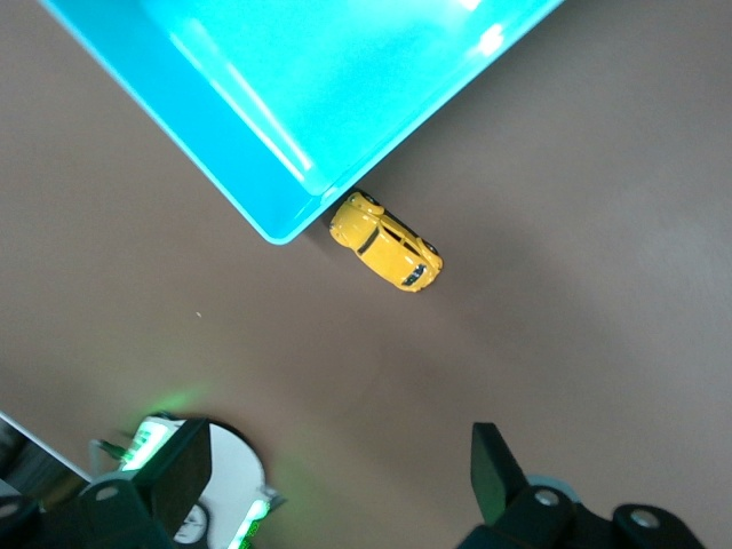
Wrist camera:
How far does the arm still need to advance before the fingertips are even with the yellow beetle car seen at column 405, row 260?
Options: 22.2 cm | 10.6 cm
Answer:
22.2 cm
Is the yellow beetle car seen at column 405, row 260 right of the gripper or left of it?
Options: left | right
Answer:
right
